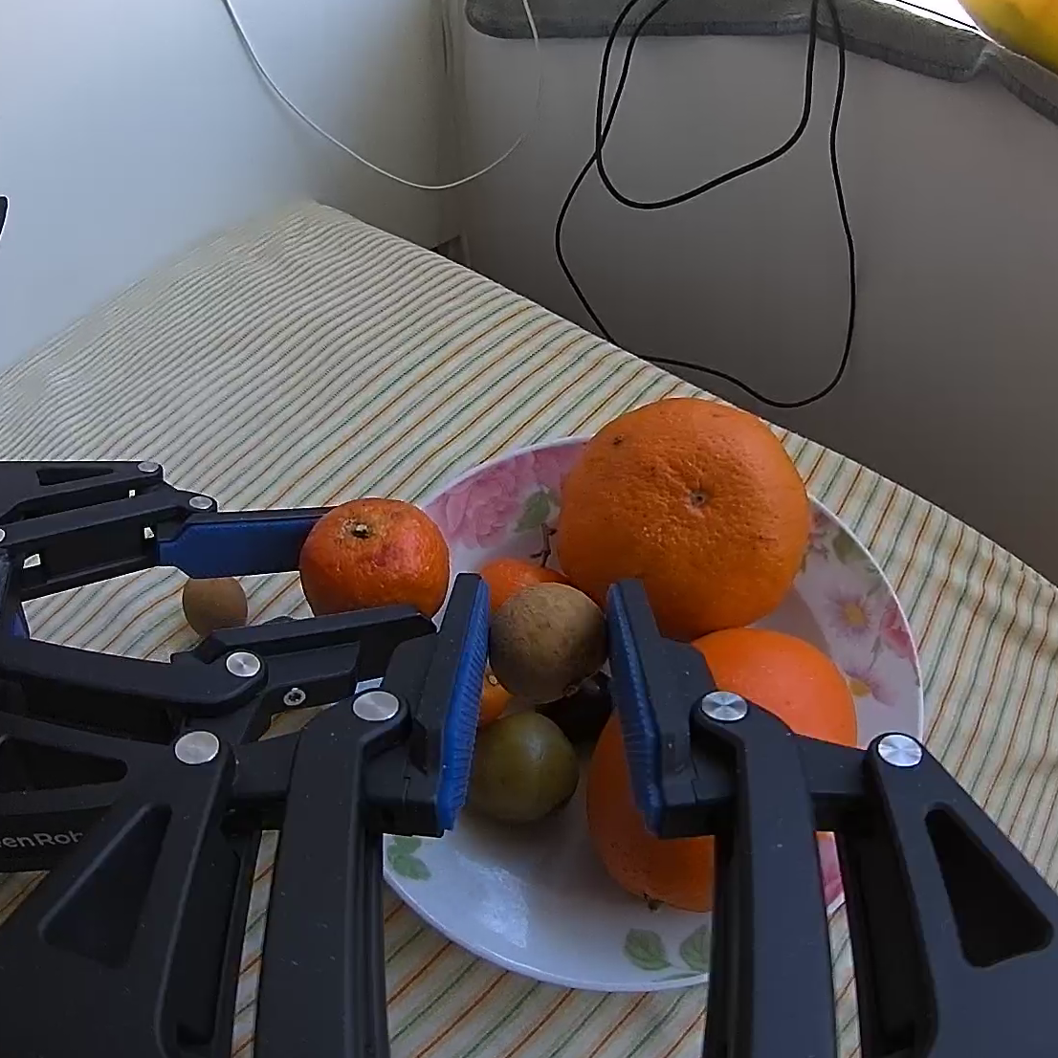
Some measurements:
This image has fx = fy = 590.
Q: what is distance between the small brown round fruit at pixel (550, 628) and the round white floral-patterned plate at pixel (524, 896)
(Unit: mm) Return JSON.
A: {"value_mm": 81}
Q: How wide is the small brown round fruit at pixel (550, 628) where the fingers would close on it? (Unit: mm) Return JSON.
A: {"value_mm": 25}
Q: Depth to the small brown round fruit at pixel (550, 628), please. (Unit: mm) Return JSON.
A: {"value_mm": 110}
